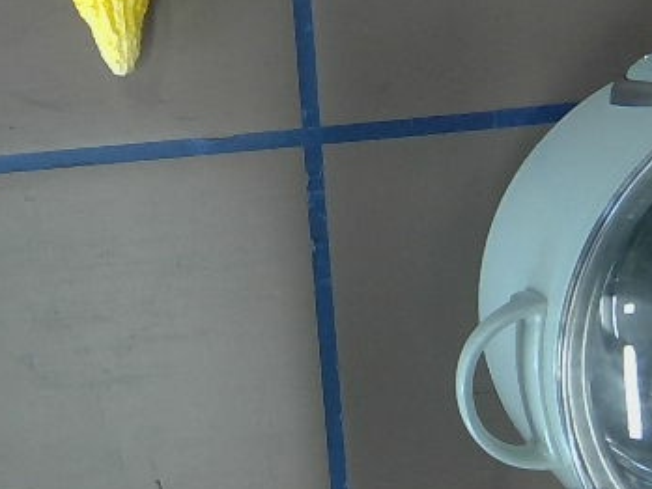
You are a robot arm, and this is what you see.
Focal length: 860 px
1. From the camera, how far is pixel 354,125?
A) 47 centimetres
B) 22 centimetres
A) 47 centimetres
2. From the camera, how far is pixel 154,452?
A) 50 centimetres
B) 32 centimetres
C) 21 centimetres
A) 50 centimetres
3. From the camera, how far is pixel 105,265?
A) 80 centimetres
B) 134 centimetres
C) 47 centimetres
C) 47 centimetres
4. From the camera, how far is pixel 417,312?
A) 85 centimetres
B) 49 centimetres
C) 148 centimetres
B) 49 centimetres
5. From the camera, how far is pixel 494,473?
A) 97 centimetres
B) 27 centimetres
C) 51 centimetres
C) 51 centimetres
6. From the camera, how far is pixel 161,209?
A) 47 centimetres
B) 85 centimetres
A) 47 centimetres
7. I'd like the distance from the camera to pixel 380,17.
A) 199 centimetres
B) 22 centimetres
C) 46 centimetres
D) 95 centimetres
C) 46 centimetres
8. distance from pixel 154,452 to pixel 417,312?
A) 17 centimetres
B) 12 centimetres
A) 17 centimetres
